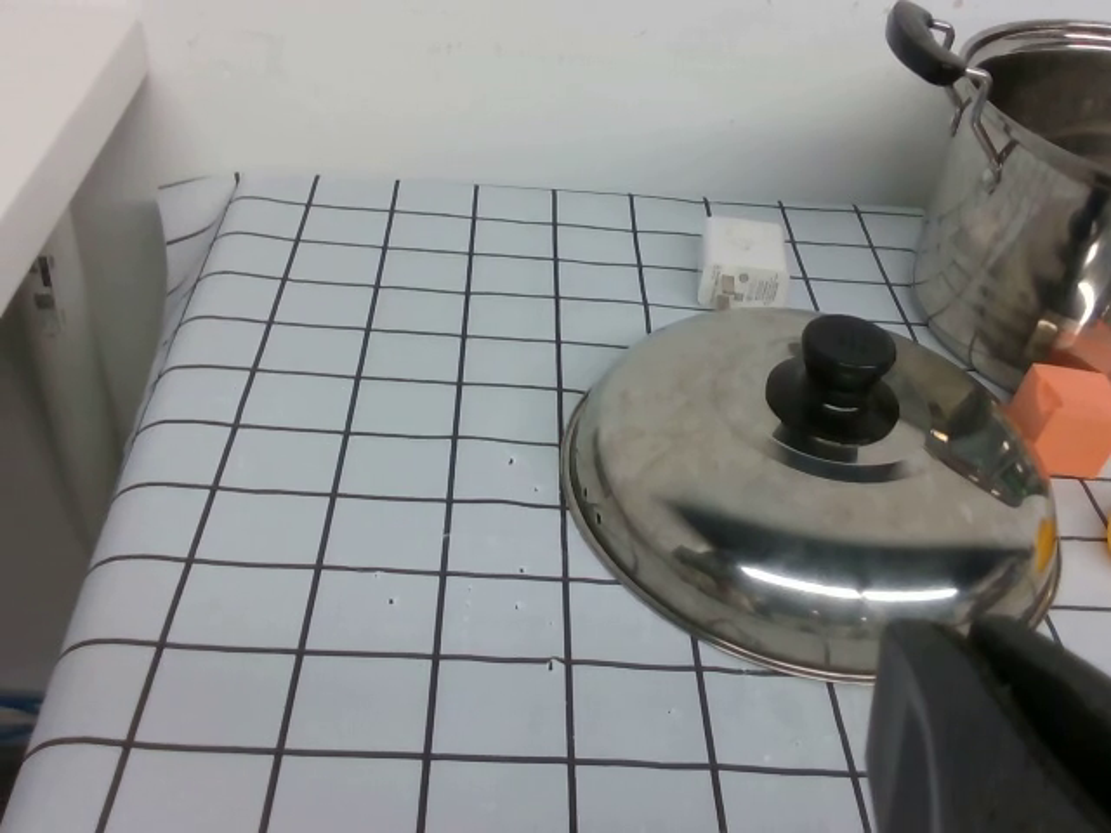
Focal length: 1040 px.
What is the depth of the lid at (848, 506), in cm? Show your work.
Actual size ≈ 20.3 cm
Edges: (584, 401), (1055, 589)
Apparent size = √((1055 - 584)² + (589 - 401)²) = 507 px
Distance from the camera = focal length · actual size / apparent size = 1040 · 20.3 / 507 = 41.6 cm
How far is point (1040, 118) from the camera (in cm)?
60.3
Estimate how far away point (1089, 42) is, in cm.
58.6
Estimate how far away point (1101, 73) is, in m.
0.59
